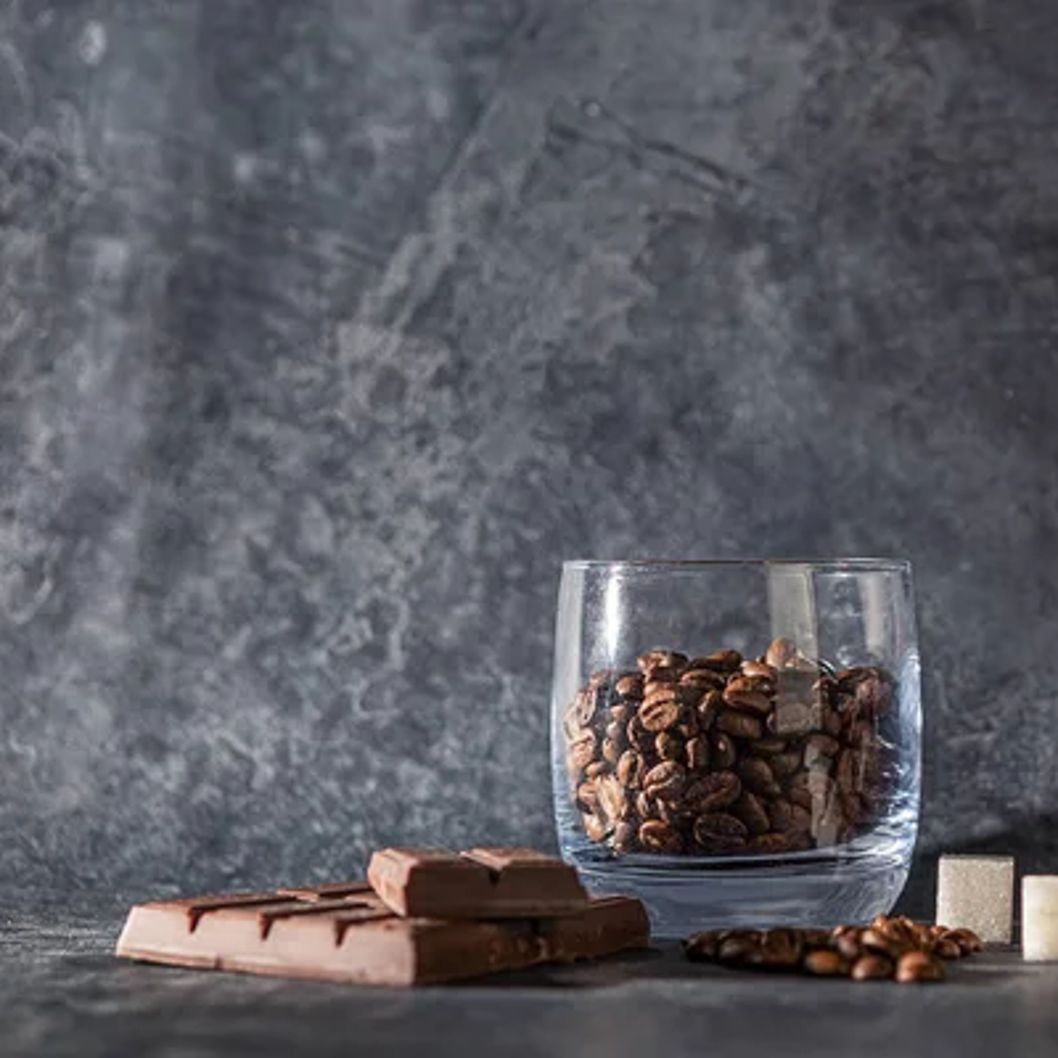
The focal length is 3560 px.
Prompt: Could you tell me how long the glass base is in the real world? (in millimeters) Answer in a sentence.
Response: The maximum extent of the glass base is roughly 70 mm.

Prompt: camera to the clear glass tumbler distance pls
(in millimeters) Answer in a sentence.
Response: From where the picture was taken, the clear glass tumbler is about 786 mm away.

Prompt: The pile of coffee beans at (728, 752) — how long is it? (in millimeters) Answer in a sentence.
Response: Lengthwise, the pile of coffee beans at (728, 752) comes in at around 72 mm.

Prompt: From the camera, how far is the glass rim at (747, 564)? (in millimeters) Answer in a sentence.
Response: Seen from the camera, the glass rim at (747, 564) lies at a depth of 810 mm.

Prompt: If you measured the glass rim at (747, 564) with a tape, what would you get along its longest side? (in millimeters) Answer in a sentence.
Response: End to end, the glass rim at (747, 564) spans about 79 mm.

